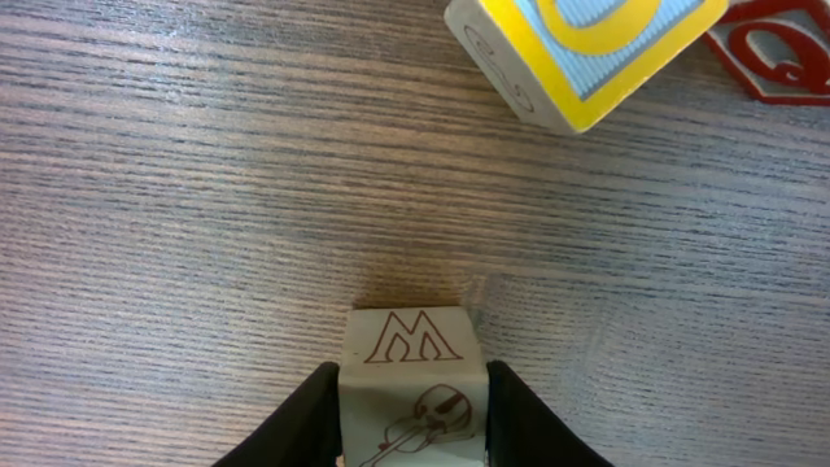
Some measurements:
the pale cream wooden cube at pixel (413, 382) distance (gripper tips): 1.5 cm
